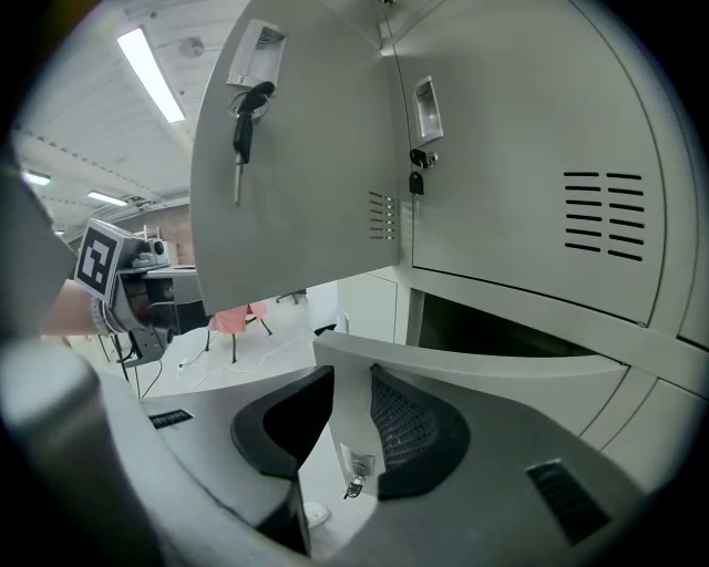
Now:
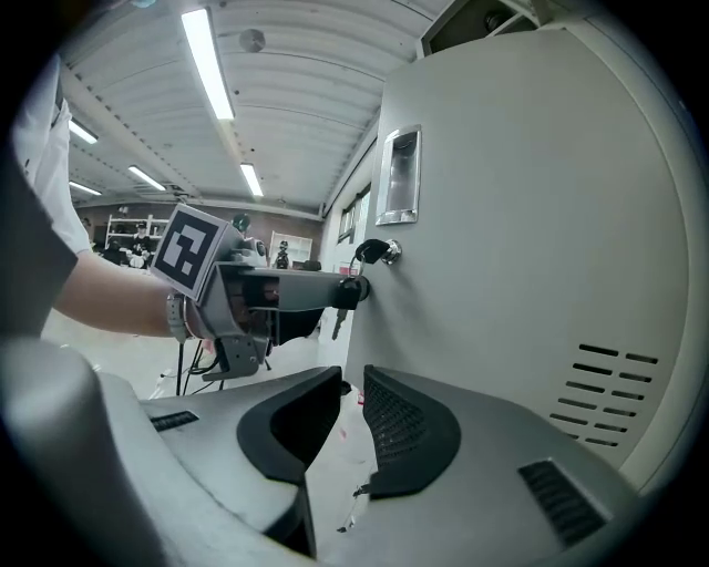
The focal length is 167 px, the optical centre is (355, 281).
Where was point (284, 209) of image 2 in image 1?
hidden
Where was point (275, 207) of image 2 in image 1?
hidden
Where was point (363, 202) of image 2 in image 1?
hidden
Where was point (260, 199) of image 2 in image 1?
hidden
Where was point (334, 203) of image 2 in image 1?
hidden
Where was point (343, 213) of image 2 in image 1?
hidden
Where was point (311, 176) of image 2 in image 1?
hidden
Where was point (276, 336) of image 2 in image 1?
moved
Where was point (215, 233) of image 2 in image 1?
moved
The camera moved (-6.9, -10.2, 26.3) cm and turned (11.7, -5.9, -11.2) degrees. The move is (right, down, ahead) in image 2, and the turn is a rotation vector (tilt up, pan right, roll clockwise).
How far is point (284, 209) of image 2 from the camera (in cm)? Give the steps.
In image 1: hidden, so can't triangulate
Estimated depth ≈ 386.7 cm
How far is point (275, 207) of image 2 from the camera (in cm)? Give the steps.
In image 1: hidden, so can't triangulate
Estimated depth ≈ 377.5 cm
